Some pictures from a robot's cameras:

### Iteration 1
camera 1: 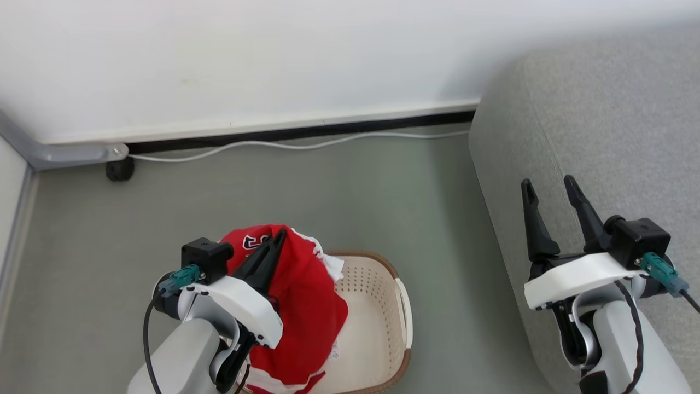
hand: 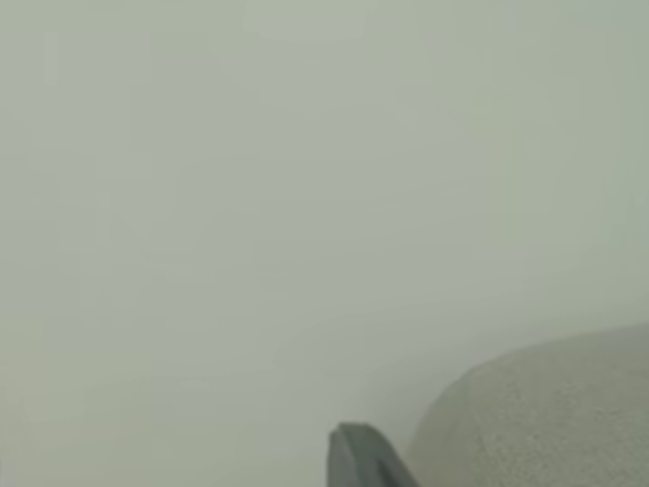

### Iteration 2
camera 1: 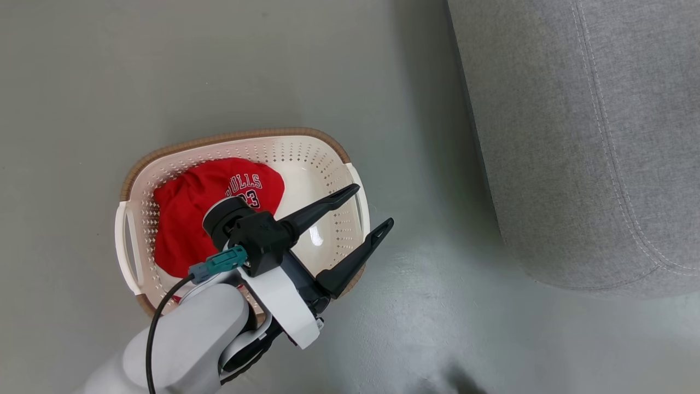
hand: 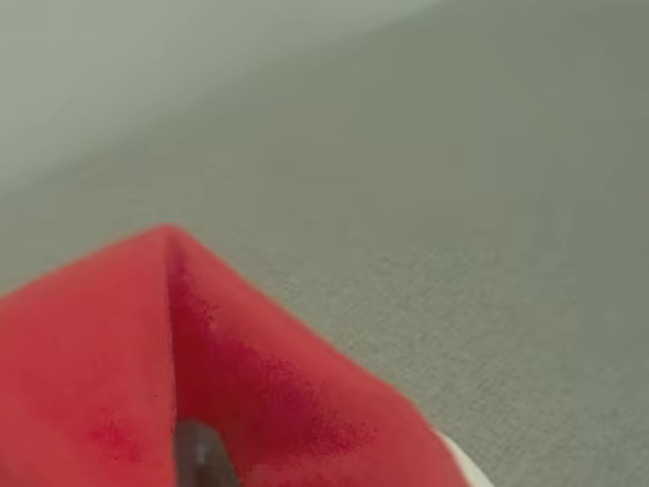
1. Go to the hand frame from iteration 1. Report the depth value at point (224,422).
0.669 m from the camera.
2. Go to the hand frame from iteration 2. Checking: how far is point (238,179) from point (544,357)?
Roughly 0.125 m in a straight line.
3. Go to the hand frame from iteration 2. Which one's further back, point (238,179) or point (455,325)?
Point (238,179) is the more distant one.
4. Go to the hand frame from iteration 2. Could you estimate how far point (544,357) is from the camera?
Approximately 0.271 m.
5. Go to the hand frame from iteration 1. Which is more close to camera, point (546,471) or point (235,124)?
Point (546,471) sits closer.
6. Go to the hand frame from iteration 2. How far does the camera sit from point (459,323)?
That's 0.276 m.
